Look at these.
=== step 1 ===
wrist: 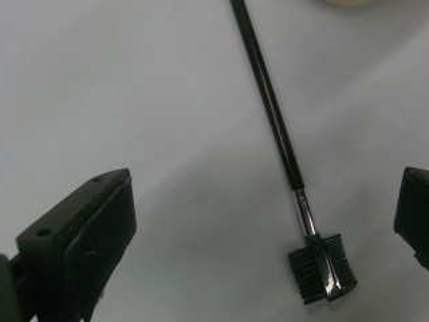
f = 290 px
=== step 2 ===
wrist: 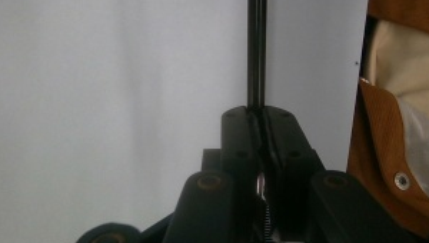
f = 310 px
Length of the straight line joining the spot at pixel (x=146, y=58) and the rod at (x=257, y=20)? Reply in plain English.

Roughly 84mm in a straight line.

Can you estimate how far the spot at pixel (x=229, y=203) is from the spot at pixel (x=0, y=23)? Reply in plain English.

They're about 168mm apart.

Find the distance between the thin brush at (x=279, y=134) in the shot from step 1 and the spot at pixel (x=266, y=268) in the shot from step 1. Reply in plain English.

Just about 60mm.

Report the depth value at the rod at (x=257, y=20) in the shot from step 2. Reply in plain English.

Roughly 107mm from the viewpoint.

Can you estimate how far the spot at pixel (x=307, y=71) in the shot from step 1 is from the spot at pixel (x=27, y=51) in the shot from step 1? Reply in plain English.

Looks like 127mm.

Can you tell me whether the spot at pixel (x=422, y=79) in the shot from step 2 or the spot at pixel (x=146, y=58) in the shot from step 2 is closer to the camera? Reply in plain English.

The spot at pixel (x=146, y=58) in the shot from step 2 is the nearer one.

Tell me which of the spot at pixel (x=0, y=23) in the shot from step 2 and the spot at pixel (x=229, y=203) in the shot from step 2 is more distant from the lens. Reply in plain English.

It would be the spot at pixel (x=0, y=23) in the shot from step 2.

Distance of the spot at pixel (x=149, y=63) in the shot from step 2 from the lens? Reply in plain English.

About 173mm from the camera.

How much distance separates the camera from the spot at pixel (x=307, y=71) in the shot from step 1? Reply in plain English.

125mm from the camera.

